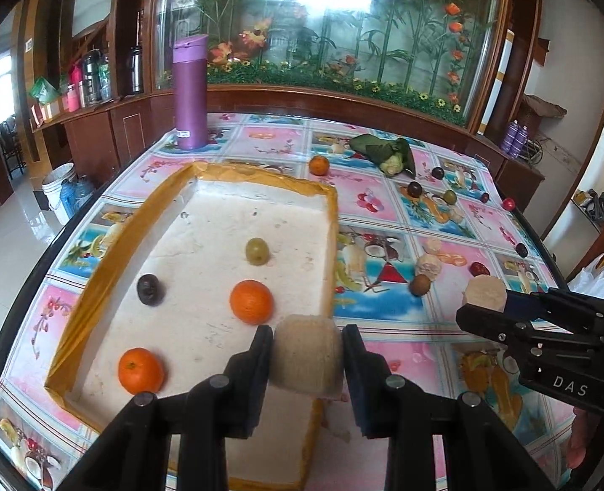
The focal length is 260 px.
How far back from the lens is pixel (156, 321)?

about 18.7 centimetres

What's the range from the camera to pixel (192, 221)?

about 27.9 centimetres

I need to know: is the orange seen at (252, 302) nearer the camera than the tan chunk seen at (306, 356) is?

no

